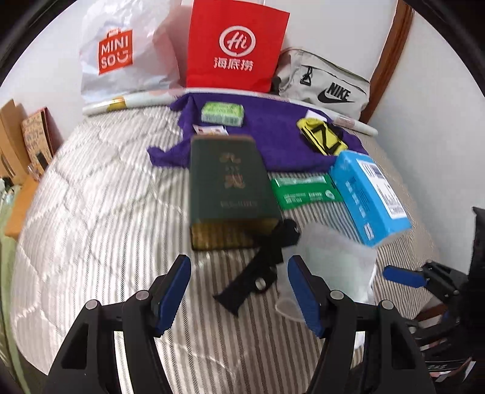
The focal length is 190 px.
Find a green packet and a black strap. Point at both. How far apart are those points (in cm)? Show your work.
Green packet: pixel (306, 191), depth ≈ 26.3 cm
Black strap: pixel (258, 273), depth ≈ 18.6 cm
Offset in the image plane ≈ 12.3 cm
Depth offset = 26.3 − 18.6 = 7.7 cm
Distance = √(offset in the image plane² + depth offset²) = √(12.3² + 7.7²) = 14.5 cm
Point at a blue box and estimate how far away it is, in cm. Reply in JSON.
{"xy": [370, 194], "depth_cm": 21.3}
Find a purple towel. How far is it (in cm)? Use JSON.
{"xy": [273, 133], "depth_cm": 33.4}
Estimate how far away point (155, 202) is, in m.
0.212
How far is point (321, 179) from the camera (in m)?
0.288
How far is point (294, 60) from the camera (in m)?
0.369
